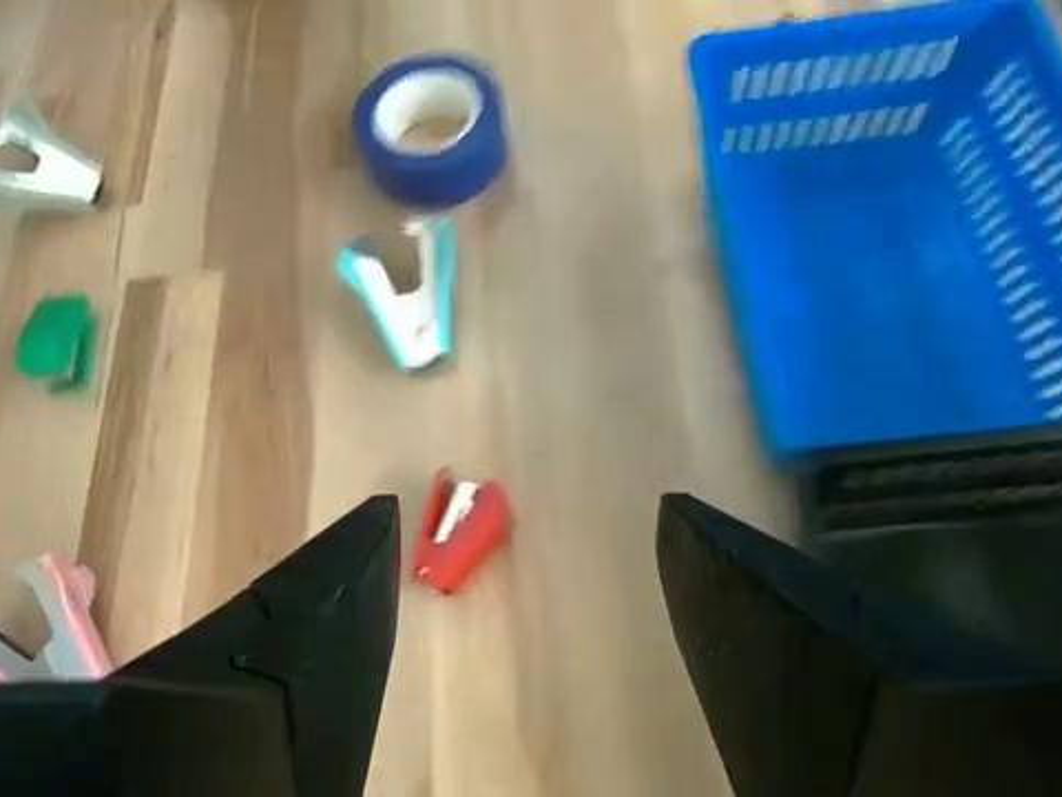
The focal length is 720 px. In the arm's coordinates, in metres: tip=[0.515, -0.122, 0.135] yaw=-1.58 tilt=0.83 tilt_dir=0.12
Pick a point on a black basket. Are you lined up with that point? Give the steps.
Black basket: pixel (990, 578)
Where the gripper would land if it went straight down: (555, 643)
Offset right in the picture ~ 0.134 m
Offset up in the picture ~ 0.016 m
Picture right, in the arm's axes = (cos(yaw), sin(yaw)) = (cos(-1.58), sin(-1.58)) = (-0.009, -1.000)
Picture up, in the arm's axes = (-sin(yaw), cos(yaw)) = (1.000, -0.009)
Move = offset right * picture right + offset up * picture up = 0.134 * (-0.009, -1.000) + 0.016 * (1.000, -0.009) = (0.015, -0.134) m
New position = tip + move = (0.515, -0.122) + (0.015, -0.134) = (0.530, -0.256) m
Length of the move = sqrt(0.015**2 + (-0.134)**2) = 0.135 m
Lined up (within 0.02 m)? 0.135 >= 0.02, so no
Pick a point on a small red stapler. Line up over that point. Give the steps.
Small red stapler: pixel (459, 532)
Where the gripper would land if it went straight down: (555, 643)
Offset right in the picture ~ -0.029 m
Offset up in the picture ~ 0.034 m
Picture right, in the arm's axes = (cos(yaw), sin(yaw)) = (cos(-1.58), sin(-1.58)) = (-0.009, -1.000)
Picture up, in the arm's axes = (-sin(yaw), cos(yaw)) = (1.000, -0.009)
Move = offset right * picture right + offset up * picture up = -0.029 * (-0.009, -1.000) + 0.034 * (1.000, -0.009) = (0.034, 0.029) m
New position = tip + move = (0.515, -0.122) + (0.034, 0.029) = (0.549, -0.093) m
Length of the move = sqrt(0.034**2 + 0.029**2) = 0.045 m
Lined up to begin with (within 0.02 m)? 0.045 >= 0.02, so no
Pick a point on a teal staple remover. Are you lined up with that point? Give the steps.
Teal staple remover: pixel (403, 299)
Where the gripper would land if it went straight down: (555, 643)
Offset right in the picture ~ -0.051 m
Offset up in the picture ~ 0.122 m
Picture right, in the arm's axes = (cos(yaw), sin(yaw)) = (cos(-1.58), sin(-1.58)) = (-0.009, -1.000)
Picture up, in the arm's axes = (-sin(yaw), cos(yaw)) = (1.000, -0.009)
Move = offset right * picture right + offset up * picture up = -0.051 * (-0.009, -1.000) + 0.122 * (1.000, -0.009) = (0.122, 0.050) m
New position = tip + move = (0.515, -0.122) + (0.122, 0.050) = (0.637, -0.072) m
Length of the move = sqrt(0.122**2 + 0.050**2) = 0.132 m
Lined up (within 0.02 m)? 0.132 >= 0.02, so no
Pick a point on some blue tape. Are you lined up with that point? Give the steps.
Blue tape: pixel (430, 127)
Where the gripper would land if it went straight down: (555, 643)
Offset right in the picture ~ -0.043 m
Offset up in the picture ~ 0.207 m
Picture right, in the arm's axes = (cos(yaw), sin(yaw)) = (cos(-1.58), sin(-1.58)) = (-0.009, -1.000)
Picture up, in the arm's axes = (-sin(yaw), cos(yaw)) = (1.000, -0.009)
Move = offset right * picture right + offset up * picture up = -0.043 * (-0.009, -1.000) + 0.207 * (1.000, -0.009) = (0.207, 0.041) m
New position = tip + move = (0.515, -0.122) + (0.207, 0.041) = (0.722, -0.081) m
Length of the move = sqrt(0.207**2 + 0.041**2) = 0.211 m
Lined up (within 0.02 m)? 0.211 >= 0.02, so no
